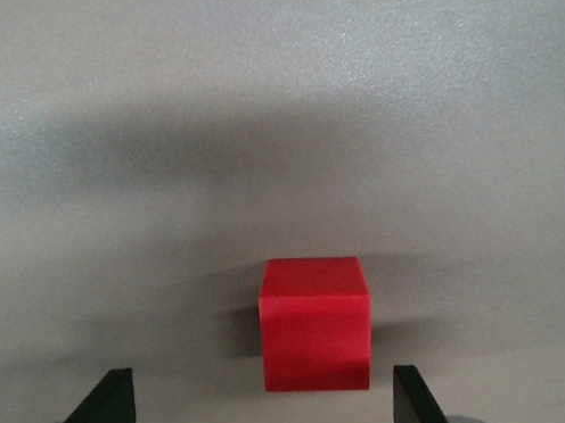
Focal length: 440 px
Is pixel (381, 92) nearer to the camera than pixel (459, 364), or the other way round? pixel (381, 92)
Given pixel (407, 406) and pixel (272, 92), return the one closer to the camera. pixel (407, 406)
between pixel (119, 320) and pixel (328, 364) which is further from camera pixel (119, 320)
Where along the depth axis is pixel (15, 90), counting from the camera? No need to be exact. about 6 inches
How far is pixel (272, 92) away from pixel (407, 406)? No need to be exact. about 4 inches
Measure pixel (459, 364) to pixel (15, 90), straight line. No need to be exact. about 8 inches
